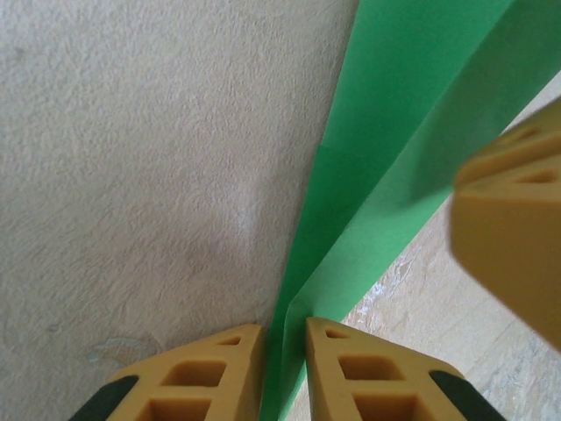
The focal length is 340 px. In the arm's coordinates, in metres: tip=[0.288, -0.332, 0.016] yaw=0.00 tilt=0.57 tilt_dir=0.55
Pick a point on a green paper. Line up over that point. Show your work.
Green paper: pixel (386, 158)
Going straight down, the gripper lands at: (279, 333)
Offset right in the picture ≈ 0.028 m
Offset up in the picture ≈ 0.048 m
Picture right, in the arm's axes = (cos(yaw), sin(yaw)) = (cos(0.00), sin(0.00)) = (1.000, 0.000)
Picture up, in the arm's axes = (-sin(yaw), cos(yaw)) = (0.000, 1.000)
Move = offset right × picture right + offset up × picture up = 0.028 × (1.000, 0.000) + 0.048 × (0.000, 1.000) = (0.028, 0.048) m
Target = tip + move = (0.288, -0.332) + (0.028, 0.048) = (0.316, -0.284) m
Distance to move = √(0.028² + 0.048²) = 0.056 m
Lined up before the move (within 0.02 m)? 0.056 ≥ 0.02, so no
